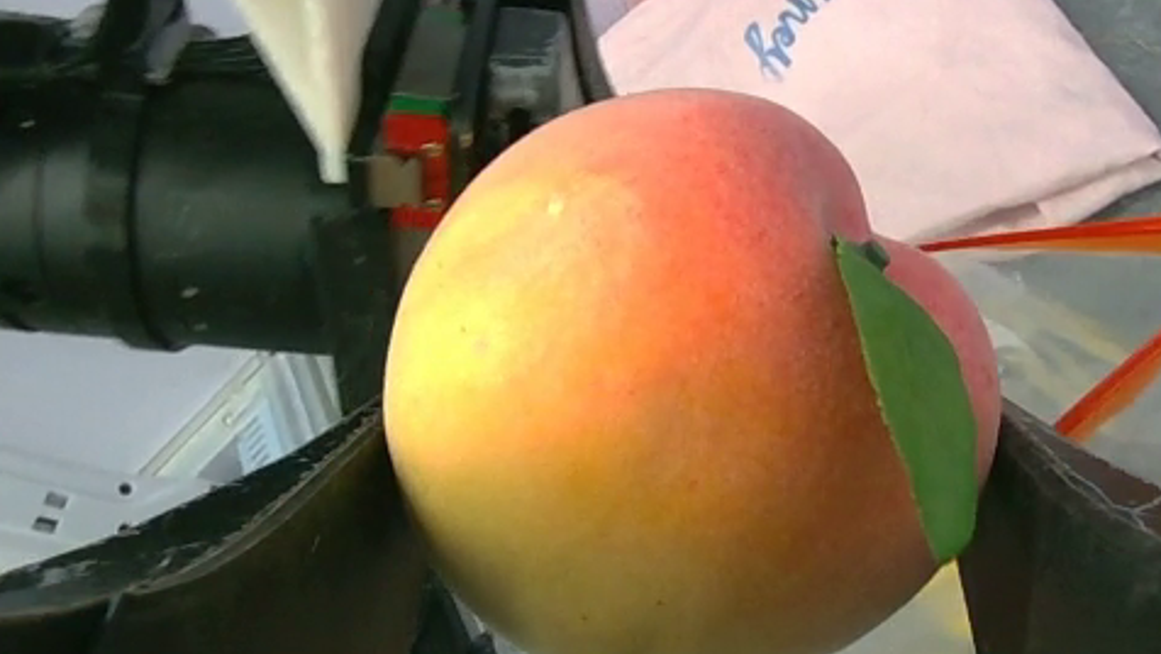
1. Edge to edge, how wide is the orange-red peach at 657,379? [inches]
The orange-red peach at 657,379 has a width of 2.4 inches.
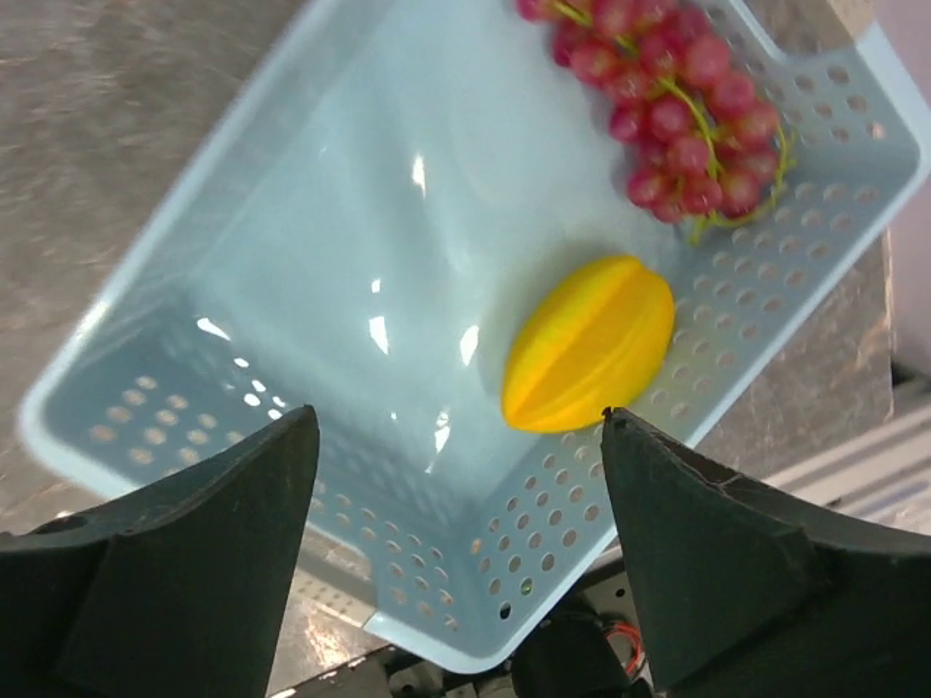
2. Edge to edge, how wide is the ridged yellow fruit at 589,345? [inches]
The ridged yellow fruit at 589,345 has a width of 2.5 inches.
